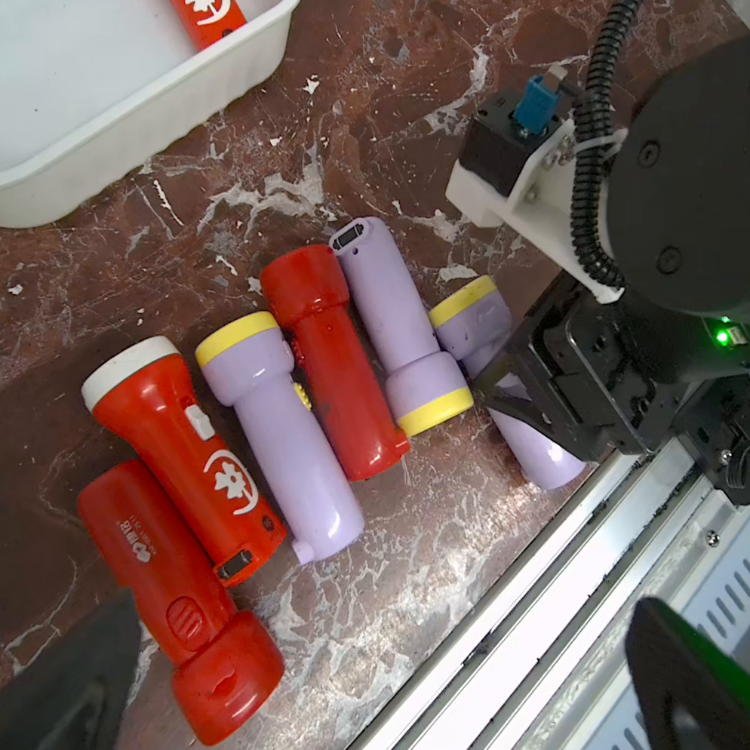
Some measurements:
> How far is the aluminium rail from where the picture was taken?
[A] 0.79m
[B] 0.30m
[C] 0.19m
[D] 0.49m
B
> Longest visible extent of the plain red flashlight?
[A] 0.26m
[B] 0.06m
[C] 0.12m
C
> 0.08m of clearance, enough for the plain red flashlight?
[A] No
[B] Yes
B
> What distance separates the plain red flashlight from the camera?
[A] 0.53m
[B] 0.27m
B
